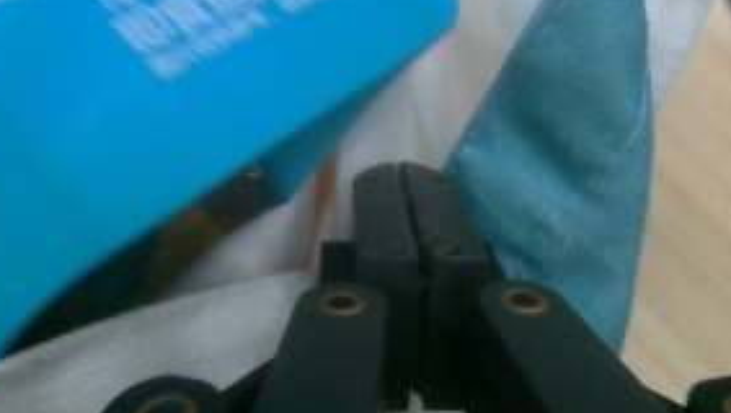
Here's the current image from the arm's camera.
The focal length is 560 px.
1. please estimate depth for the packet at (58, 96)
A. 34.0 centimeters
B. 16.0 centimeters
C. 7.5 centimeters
C
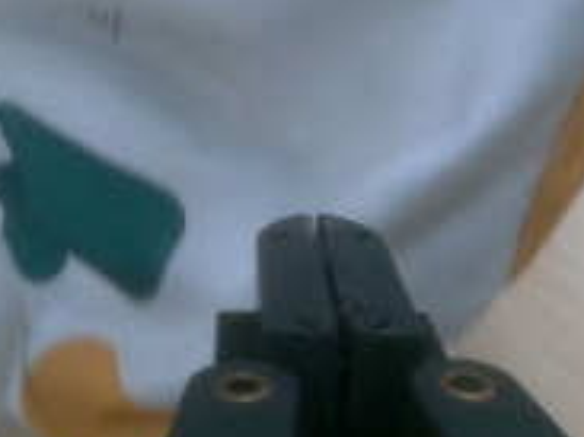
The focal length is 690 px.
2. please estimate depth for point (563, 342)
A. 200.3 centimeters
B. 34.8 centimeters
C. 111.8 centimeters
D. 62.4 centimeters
B
